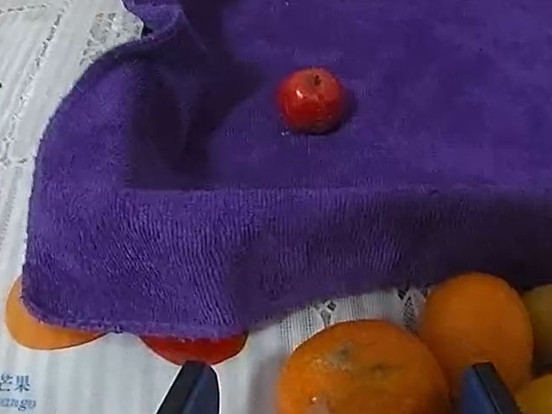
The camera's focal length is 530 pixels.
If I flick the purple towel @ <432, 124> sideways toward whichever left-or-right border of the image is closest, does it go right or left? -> Right.
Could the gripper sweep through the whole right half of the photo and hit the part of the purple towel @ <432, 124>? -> Yes.
